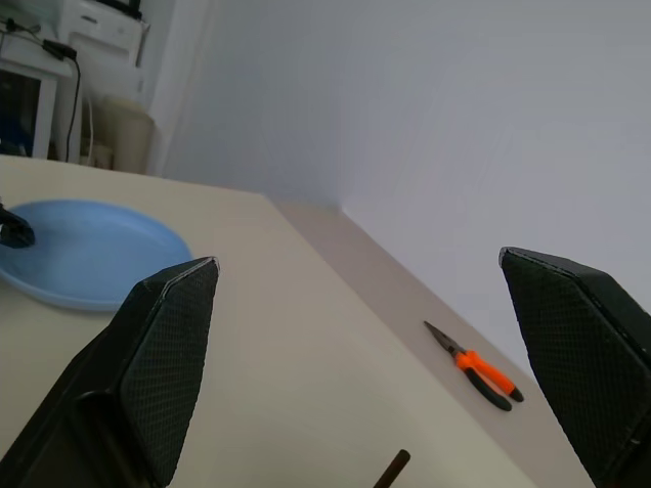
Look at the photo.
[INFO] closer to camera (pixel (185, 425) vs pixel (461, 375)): pixel (185, 425)
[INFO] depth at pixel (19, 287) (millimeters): 328
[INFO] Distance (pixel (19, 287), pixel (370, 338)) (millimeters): 373
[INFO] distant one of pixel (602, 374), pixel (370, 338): pixel (370, 338)
